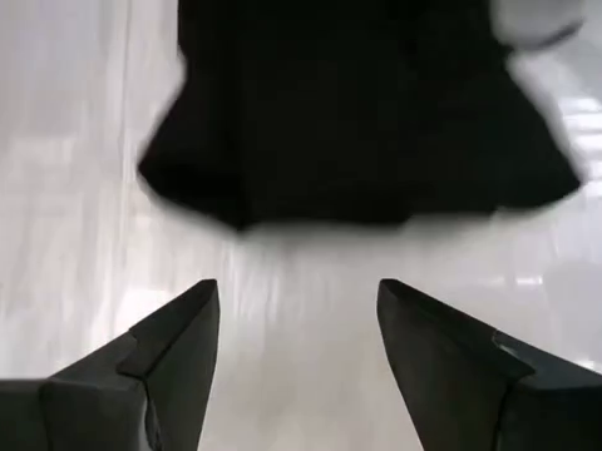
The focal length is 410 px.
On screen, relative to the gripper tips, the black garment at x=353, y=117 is higher.
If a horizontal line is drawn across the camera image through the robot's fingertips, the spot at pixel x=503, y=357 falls below it.
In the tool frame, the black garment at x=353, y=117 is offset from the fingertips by 42 mm right, 37 mm up and 143 mm forward.
